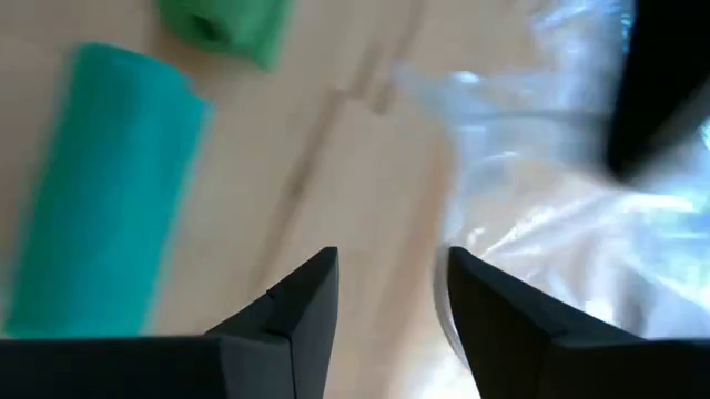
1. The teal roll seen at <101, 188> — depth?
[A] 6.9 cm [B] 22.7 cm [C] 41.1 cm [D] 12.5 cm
[D] 12.5 cm
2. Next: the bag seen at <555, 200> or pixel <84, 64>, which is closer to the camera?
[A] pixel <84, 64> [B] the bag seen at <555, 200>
[A] pixel <84, 64>
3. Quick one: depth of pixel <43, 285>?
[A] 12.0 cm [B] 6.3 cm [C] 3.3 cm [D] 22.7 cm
[A] 12.0 cm
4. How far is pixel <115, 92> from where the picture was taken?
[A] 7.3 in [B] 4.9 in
[B] 4.9 in
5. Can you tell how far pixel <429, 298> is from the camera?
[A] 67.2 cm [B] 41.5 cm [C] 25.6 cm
[C] 25.6 cm
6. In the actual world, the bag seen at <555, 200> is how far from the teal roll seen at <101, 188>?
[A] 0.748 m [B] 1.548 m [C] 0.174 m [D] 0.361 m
[D] 0.361 m
